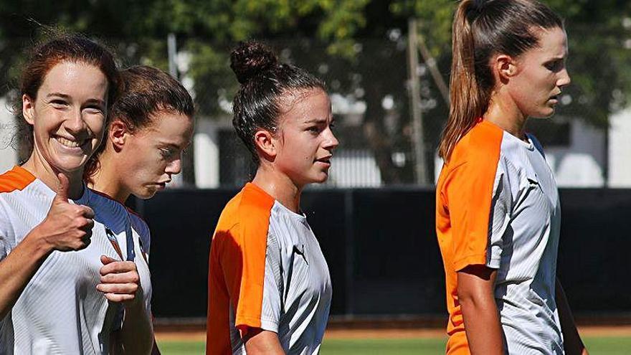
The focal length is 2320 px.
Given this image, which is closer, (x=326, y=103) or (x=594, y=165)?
(x=326, y=103)

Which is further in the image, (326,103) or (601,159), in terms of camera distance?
(601,159)

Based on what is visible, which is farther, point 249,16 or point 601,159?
point 249,16

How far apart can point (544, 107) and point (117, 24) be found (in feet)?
111

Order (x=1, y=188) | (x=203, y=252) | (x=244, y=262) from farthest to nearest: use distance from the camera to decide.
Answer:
(x=203, y=252) > (x=244, y=262) > (x=1, y=188)

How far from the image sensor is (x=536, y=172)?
281 inches

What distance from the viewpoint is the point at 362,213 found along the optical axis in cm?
2487

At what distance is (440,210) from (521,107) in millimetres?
414

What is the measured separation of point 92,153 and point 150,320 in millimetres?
1118

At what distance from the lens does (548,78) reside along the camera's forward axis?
717cm

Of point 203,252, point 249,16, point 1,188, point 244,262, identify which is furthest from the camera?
point 249,16

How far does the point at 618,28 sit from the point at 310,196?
4.84 m

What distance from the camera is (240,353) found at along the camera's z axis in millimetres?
6887

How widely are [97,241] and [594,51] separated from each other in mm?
22211

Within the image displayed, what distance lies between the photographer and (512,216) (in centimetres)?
693

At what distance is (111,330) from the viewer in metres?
6.18

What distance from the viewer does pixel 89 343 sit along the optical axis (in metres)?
5.71

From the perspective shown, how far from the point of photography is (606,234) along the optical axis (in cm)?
2523

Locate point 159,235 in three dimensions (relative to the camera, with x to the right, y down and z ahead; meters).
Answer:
(-1.63, 0.61, 24.19)

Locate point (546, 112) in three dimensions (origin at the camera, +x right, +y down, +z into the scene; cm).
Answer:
(72, -20, 725)

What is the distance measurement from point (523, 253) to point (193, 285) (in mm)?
17404

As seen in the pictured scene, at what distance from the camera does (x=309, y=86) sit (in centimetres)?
732

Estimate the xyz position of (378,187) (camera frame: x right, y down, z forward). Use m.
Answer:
(0.68, 0.11, 25.05)
